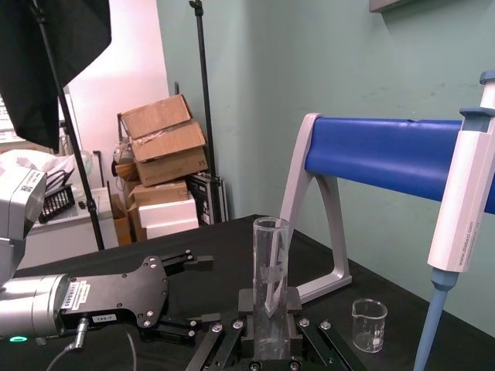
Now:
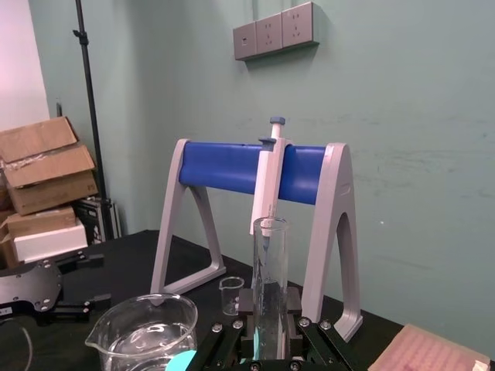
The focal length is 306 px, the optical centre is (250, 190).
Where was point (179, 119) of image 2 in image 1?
[292, 92]
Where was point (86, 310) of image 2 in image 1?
[191, 333]
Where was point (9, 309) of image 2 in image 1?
[113, 316]
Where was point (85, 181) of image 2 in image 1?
[197, 156]
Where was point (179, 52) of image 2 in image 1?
[296, 13]
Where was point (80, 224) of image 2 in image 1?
[191, 198]
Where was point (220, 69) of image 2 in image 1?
[346, 27]
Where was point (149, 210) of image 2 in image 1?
[256, 189]
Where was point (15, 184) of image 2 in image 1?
[140, 158]
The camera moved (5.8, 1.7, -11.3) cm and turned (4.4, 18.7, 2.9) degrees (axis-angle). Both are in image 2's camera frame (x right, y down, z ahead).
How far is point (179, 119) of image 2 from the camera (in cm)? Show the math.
Same point in image 1: (292, 92)
Lens distortion: small
Corrected for the turn = (292, 92) rotated by (-4.4, -18.7, -2.9) degrees = (187, 117)
Parallax in x = 187 - 179 = 8 px, too small to triangulate
Depth ≈ 119.3 cm
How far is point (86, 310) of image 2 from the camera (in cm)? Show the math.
Same point in image 1: (191, 333)
Lens distortion: small
Corrected for the turn = (191, 333) rotated by (-4.4, -18.7, -2.9) degrees = (80, 390)
Parallax in y = 390 - 310 = 80 px
Pixels from centre = 390 - 190 = 200 px
Depth = (focal length · move down - pixels from centre · move ahead) / parallax = (306 · 1.7 - 200 · (-11.3)) / 80 = (520.2 - (-2260)) / 80 = 2780.2 / 80 = 34.8 cm
